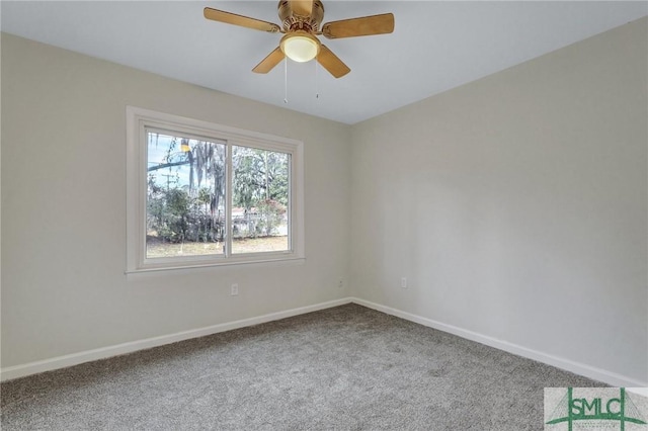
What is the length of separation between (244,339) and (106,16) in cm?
274

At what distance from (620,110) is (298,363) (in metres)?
2.95

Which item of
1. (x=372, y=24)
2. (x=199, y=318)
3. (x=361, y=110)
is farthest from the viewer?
(x=361, y=110)

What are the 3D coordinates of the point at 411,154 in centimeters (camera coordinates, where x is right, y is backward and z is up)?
(100, -356, 70)

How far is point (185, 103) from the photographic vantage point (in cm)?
299

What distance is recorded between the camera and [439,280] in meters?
3.25

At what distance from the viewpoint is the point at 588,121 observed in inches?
89.7

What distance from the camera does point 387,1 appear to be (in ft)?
6.27

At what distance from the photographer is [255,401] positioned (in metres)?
1.97

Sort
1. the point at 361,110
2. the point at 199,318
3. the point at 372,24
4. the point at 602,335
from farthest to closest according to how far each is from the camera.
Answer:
the point at 361,110 → the point at 199,318 → the point at 602,335 → the point at 372,24

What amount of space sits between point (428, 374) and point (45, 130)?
11.1ft

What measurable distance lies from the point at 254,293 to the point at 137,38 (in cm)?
252

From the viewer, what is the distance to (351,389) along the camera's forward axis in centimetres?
211

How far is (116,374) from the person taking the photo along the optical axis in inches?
89.7

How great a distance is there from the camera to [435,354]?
2625 millimetres

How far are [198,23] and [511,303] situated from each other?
3274mm

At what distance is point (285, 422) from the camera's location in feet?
5.78

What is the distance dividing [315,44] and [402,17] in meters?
0.69

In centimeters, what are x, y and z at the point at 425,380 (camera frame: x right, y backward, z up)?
(72, -220, -117)

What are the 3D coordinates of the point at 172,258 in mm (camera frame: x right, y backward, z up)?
(-1458, -3004, -414)

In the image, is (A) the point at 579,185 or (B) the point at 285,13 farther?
(A) the point at 579,185

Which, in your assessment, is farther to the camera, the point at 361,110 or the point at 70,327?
the point at 361,110

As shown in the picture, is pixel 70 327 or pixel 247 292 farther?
pixel 247 292
